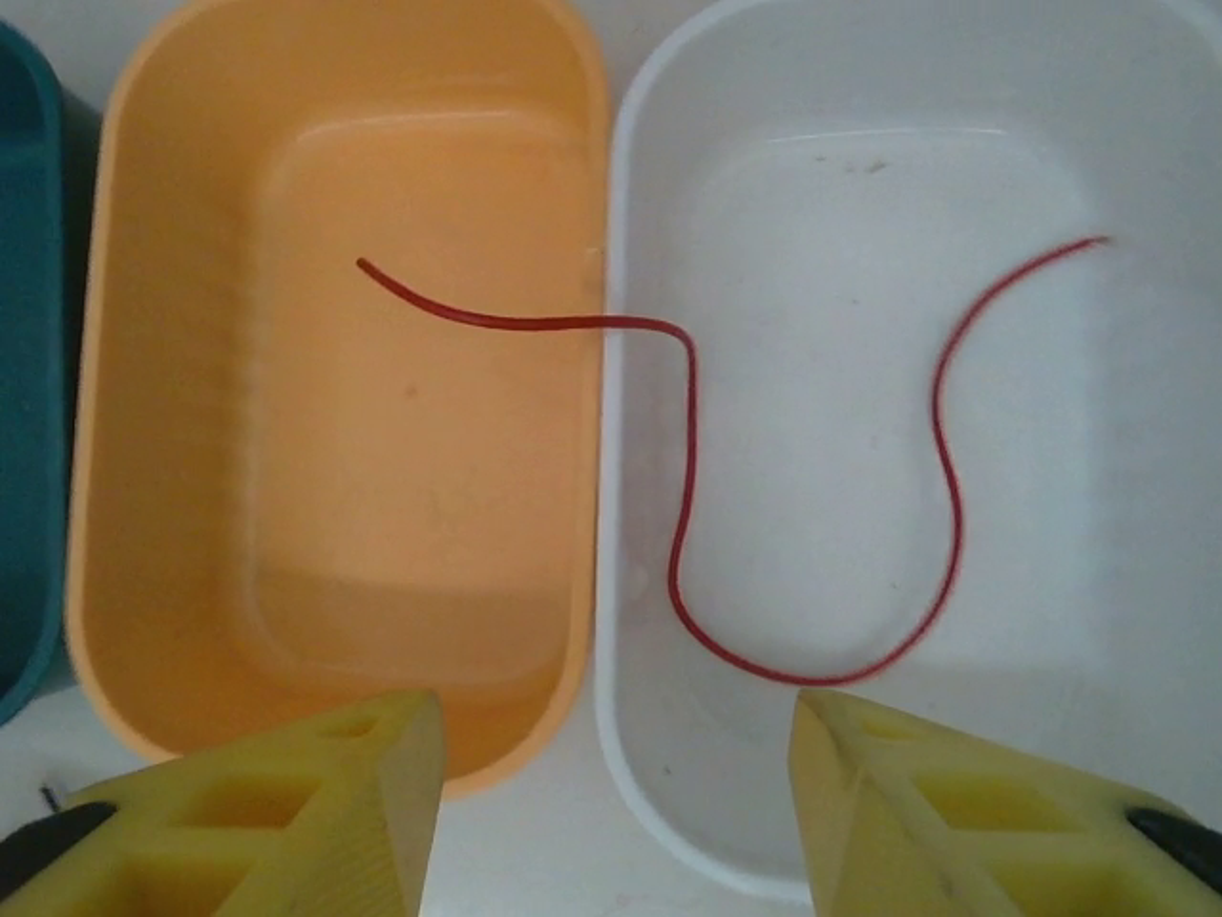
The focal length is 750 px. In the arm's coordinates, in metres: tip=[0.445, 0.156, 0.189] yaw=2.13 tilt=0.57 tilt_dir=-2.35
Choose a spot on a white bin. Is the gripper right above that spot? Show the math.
White bin: at (1146, 115)
Going straight down, the gripper lands at: (686, 599)
Gap right in the image ≈ 0.133 m
Gap up in the image ≈ 0.142 m
Image right, in the arm's axes = (cos(yaw), sin(yaw)) = (cos(2.13), sin(2.13)) = (-0.531, 0.848)
Image up, in the arm's axes = (-sin(yaw), cos(yaw)) = (-0.848, -0.531)
Move = gap right × image right + gap up × image up = 0.133 × (-0.531, 0.848) + 0.142 × (-0.848, -0.531) = (-0.191, 0.037) m
New position = tip + move = (0.445, 0.156) + (-0.191, 0.037) = (0.254, 0.193) m
Distance to move = √((-0.191)² + 0.037²) = 0.195 m
Lined up (within 0.02 m)? 0.195 ≥ 0.02, so no
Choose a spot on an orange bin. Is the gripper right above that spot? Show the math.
Orange bin: at (573, 191)
Going straight down, the gripper lands at: (686, 599)
Gap right in the image ≈ -0.041 m
Gap up in the image ≈ 0.145 m
Image right, in the arm's axes = (cos(yaw), sin(yaw)) = (cos(2.13), sin(2.13)) = (-0.531, 0.848)
Image up, in the arm's axes = (-sin(yaw), cos(yaw)) = (-0.848, -0.531)
Move = gap right × image right + gap up × image up = -0.041 × (-0.531, 0.848) + 0.145 × (-0.848, -0.531) = (-0.101, -0.112) m
New position = tip + move = (0.445, 0.156) + (-0.101, -0.112) = (0.344, 0.044) m
Distance to move = √((-0.101)² + (-0.112)²) = 0.151 m
Lined up (within 0.02 m)? 0.151 ≥ 0.02, so no
